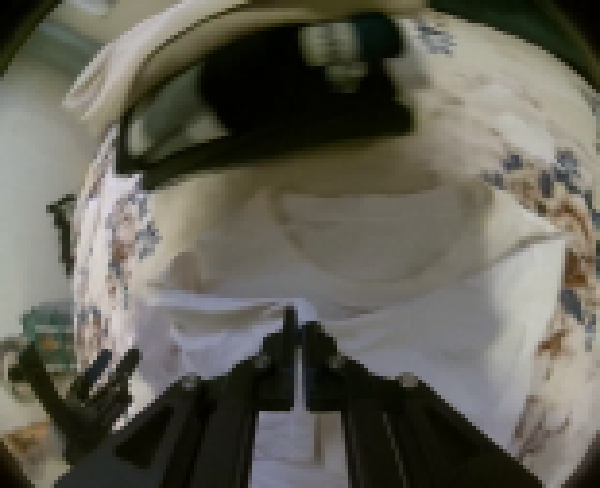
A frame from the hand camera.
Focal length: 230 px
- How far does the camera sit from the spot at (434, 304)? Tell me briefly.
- 0.106 metres or so.
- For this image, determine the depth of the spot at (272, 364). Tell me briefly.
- Estimated at 0.071 metres.
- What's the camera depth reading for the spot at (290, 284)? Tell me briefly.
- The depth is 0.137 metres.
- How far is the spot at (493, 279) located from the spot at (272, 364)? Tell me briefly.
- Straight line: 0.124 metres.
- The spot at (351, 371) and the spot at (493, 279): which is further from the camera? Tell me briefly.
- Probably the spot at (493, 279).
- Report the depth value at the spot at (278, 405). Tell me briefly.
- I'd say 0.060 metres.
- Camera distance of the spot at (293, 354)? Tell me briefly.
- It's 0.079 metres away.
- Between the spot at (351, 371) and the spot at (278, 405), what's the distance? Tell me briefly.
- About 0.026 metres apart.
